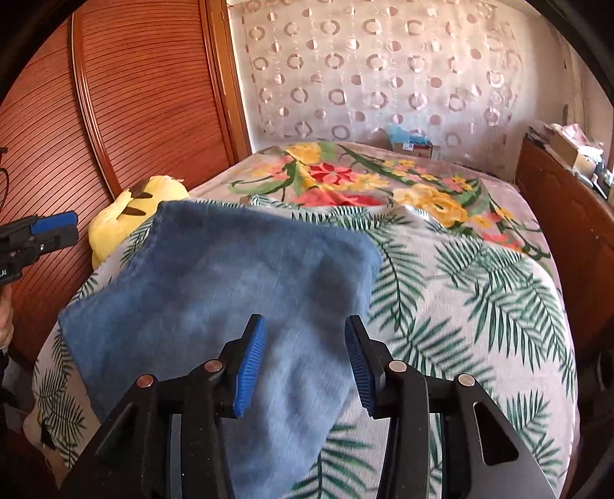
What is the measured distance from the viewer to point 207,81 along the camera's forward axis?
837mm

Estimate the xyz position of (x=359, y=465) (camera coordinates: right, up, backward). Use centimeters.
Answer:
(3.5, -12.8, -11.0)

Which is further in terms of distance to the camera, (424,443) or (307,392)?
(307,392)

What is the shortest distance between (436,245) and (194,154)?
42.35 inches

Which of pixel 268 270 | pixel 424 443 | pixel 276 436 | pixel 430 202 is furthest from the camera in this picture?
pixel 430 202

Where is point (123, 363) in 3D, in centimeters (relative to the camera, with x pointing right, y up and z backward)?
(-14.5, -7.9, -13.8)

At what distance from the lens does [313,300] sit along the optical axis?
0.165 metres

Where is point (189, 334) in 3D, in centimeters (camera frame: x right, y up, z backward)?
(-8.4, -5.1, -15.5)

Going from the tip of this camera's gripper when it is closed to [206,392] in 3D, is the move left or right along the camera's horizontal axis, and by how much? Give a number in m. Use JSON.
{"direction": "left", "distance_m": 0.033}

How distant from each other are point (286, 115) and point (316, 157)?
963 mm

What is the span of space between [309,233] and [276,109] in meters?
2.052

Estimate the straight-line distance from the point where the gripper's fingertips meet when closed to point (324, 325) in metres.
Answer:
0.028

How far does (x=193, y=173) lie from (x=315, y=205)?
593 millimetres

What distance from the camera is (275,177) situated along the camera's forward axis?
102.5 cm

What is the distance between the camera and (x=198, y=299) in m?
0.171

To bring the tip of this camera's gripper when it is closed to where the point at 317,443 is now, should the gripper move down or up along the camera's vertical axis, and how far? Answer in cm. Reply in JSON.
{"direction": "down", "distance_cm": 6.7}

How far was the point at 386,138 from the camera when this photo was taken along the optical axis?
63.48 inches

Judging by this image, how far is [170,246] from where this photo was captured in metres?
0.217

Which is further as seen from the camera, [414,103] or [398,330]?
[414,103]

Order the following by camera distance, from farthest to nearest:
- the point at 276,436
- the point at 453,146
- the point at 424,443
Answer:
the point at 453,146, the point at 276,436, the point at 424,443

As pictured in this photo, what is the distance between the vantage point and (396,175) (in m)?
1.025

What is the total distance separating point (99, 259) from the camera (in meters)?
0.481

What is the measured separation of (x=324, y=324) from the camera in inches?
6.10

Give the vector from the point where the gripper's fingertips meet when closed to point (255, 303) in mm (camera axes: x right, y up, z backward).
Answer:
(-37, 9, -36)

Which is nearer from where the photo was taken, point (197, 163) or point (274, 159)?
point (197, 163)

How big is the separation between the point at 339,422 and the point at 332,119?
6.535 ft

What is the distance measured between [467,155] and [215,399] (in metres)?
2.018
